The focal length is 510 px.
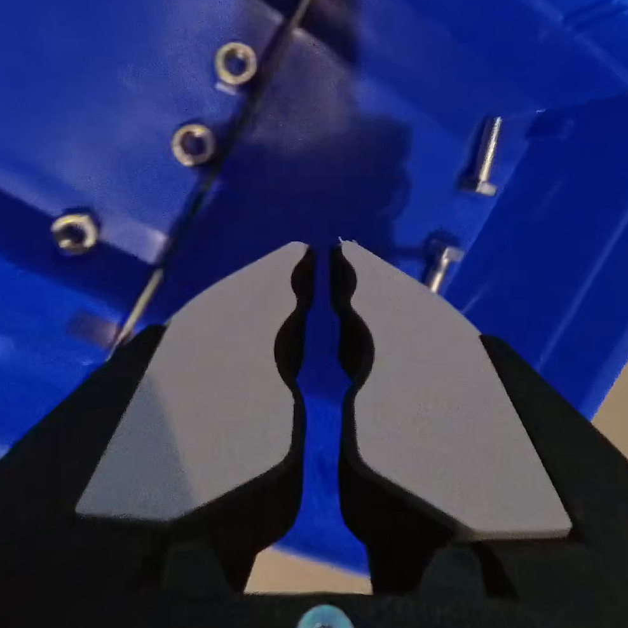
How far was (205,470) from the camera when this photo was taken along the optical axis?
0.07m

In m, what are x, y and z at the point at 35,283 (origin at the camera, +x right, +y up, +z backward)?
(-0.113, 0.014, -0.209)

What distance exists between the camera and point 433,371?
0.09 metres

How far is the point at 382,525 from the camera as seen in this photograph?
2.90 inches

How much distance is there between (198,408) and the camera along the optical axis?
0.08m

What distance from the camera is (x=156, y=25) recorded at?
20.0 cm

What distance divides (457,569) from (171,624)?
1.26 inches

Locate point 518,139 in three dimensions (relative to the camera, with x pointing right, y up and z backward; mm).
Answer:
(101, 88, -246)

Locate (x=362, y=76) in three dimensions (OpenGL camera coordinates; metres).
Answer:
(0.022, 0.108, -0.222)

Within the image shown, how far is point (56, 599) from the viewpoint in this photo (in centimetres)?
5.8

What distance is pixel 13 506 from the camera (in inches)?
2.64

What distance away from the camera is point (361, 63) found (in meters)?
0.22

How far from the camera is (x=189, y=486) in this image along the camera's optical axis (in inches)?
2.74
